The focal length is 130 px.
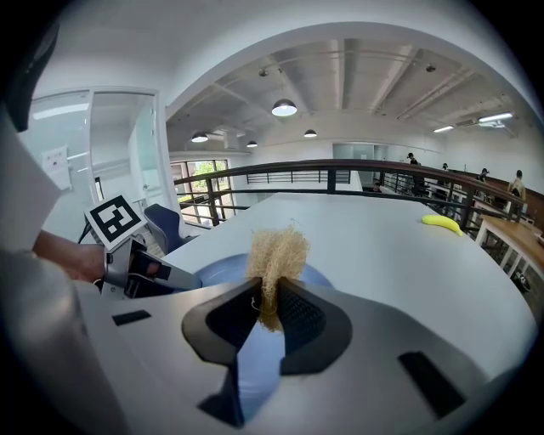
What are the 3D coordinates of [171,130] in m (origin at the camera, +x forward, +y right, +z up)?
(3.506, -3.724, 3.159)

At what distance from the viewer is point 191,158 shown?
466.0cm

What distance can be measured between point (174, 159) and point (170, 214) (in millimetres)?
4775

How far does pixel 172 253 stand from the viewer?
1.026 ft

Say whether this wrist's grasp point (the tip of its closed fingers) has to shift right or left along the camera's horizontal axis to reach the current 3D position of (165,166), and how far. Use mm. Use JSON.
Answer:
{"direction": "left", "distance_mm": 1549}

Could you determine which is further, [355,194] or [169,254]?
[355,194]

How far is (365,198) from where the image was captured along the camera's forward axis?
27.82 inches

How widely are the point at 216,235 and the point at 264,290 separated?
0.35 meters

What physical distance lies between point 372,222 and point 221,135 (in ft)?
18.89

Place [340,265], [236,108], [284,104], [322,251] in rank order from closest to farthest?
[340,265] < [322,251] < [284,104] < [236,108]

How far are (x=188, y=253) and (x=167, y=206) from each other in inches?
77.58

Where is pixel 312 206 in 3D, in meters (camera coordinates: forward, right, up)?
(0.640, 0.207, 0.049)

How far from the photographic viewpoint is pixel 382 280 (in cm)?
19.4

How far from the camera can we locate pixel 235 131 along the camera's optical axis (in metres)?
4.59

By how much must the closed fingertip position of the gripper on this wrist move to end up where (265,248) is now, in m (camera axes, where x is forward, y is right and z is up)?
(0.012, 0.001, 0.022)

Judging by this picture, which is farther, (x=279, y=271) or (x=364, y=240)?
(x=364, y=240)

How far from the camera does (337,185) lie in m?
5.98

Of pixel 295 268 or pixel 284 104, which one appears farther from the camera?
pixel 284 104

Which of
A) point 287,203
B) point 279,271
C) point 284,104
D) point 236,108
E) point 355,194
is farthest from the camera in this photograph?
point 236,108

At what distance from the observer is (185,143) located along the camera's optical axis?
165.25 inches

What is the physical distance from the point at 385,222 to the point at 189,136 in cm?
633.3

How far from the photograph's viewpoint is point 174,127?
3.57 metres

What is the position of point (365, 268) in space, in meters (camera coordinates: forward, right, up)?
(0.235, 0.206, -0.115)

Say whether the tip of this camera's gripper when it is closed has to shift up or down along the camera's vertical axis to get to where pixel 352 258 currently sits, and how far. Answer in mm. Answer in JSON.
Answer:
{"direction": "down", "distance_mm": 50}

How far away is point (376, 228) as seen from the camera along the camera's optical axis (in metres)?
0.37

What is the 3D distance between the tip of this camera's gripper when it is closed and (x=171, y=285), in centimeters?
13.7

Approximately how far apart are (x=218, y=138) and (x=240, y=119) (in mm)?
1350
